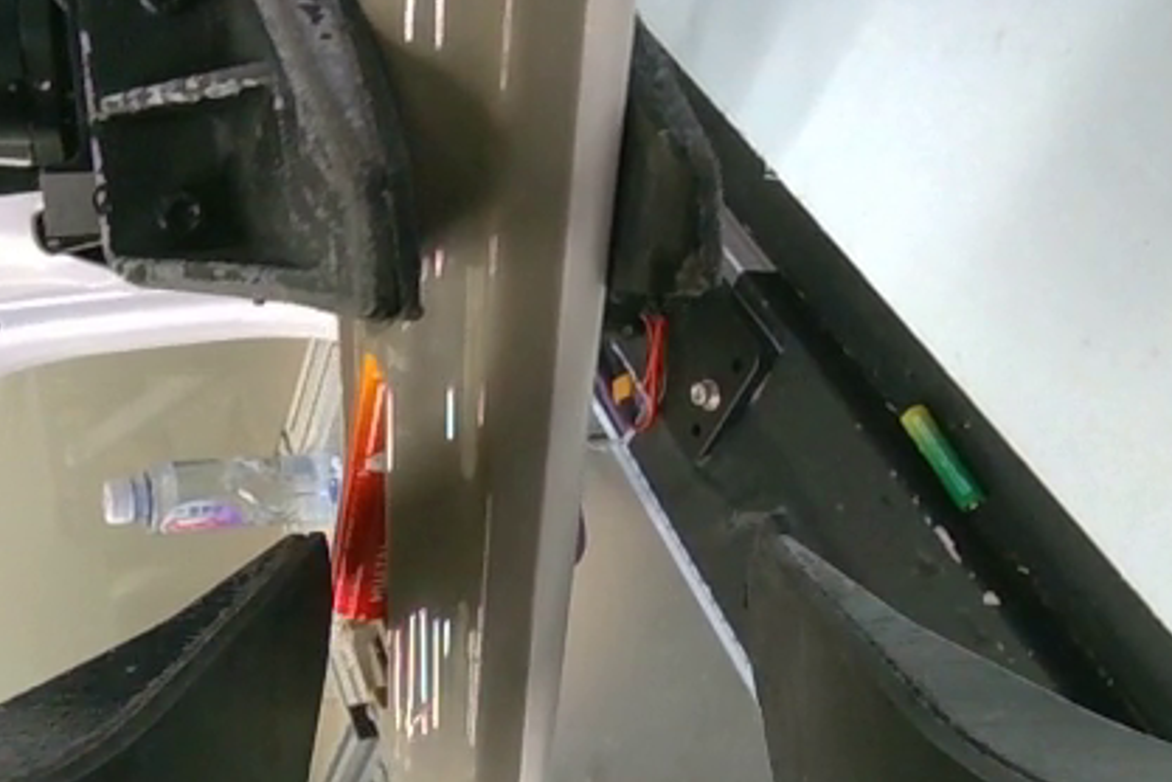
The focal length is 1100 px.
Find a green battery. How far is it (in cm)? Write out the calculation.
Pixel: (917, 417)
Opposite edges: (909, 408), (976, 508)
Size in pixels = √((976 − 909)² + (508 − 408)²) = 120 px
Actual size ≈ 4.4 cm
Depth = focal length × actual size / size in pixels = 1100 × 4.4 / 120 = 40.3 cm
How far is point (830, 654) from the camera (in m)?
0.103
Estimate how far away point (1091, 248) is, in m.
0.342
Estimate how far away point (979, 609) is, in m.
0.379
